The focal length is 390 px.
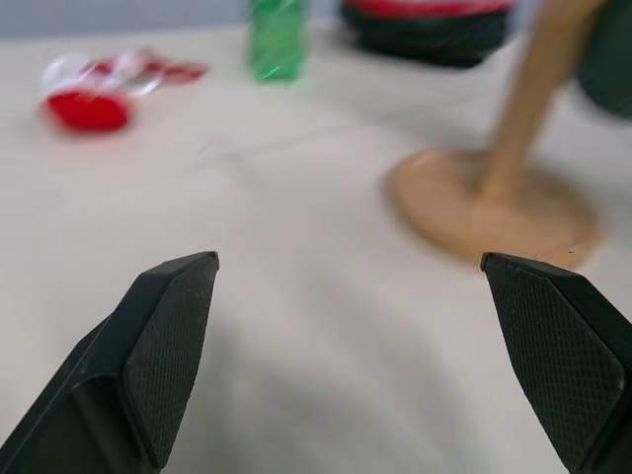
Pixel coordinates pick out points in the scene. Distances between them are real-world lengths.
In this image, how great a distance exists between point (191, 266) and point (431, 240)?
168 millimetres

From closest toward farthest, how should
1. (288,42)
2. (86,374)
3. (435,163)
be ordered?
(86,374) < (435,163) < (288,42)

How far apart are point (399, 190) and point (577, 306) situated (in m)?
0.189

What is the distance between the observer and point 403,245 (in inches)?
9.01

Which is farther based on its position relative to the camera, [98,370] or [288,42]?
[288,42]

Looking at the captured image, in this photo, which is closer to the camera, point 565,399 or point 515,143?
point 565,399

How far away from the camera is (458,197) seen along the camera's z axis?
25.2 cm

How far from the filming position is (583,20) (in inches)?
6.56

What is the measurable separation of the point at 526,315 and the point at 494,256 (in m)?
0.018

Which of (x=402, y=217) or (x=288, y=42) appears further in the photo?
(x=288, y=42)

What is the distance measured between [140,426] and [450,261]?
18.9 cm

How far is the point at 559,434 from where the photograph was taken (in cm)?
7.0

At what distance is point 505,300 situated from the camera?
3.58 inches

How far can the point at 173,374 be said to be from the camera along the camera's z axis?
0.072m

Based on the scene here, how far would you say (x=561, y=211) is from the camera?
247mm

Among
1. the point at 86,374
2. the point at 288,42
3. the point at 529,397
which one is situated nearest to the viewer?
the point at 86,374

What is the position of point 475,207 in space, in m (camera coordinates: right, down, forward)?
(0.101, -0.019, 0.245)

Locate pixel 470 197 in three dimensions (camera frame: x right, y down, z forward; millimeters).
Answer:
(100, -27, 252)

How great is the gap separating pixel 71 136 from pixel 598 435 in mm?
358

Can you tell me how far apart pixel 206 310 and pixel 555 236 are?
0.712ft

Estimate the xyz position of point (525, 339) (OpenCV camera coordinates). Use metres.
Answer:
(0.045, 0.021, 0.082)

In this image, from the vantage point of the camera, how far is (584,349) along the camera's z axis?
0.064m

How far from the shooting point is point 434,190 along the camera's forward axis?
0.836 ft
